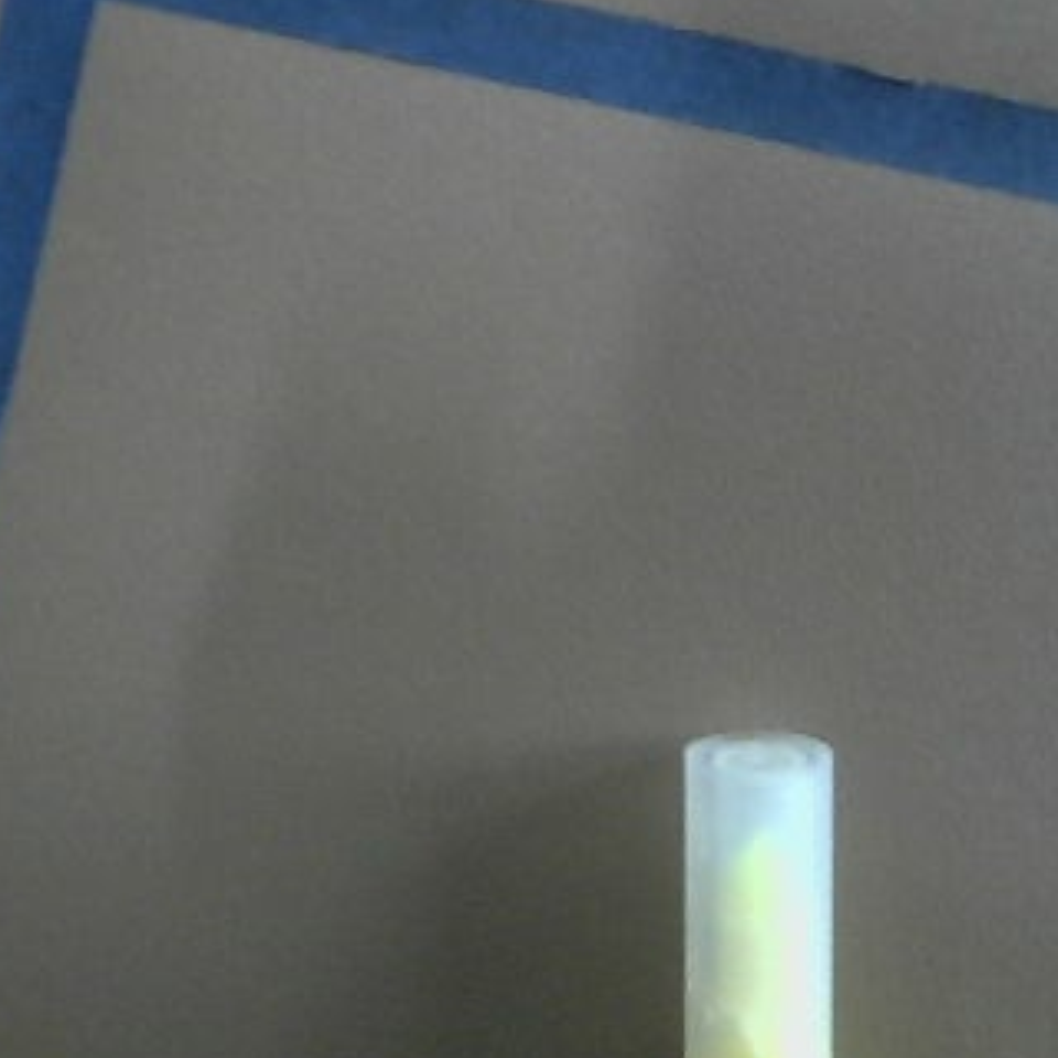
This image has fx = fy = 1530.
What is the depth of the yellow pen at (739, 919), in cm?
16.9
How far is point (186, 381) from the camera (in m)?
0.17
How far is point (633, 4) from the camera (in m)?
0.17
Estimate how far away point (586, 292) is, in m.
0.17
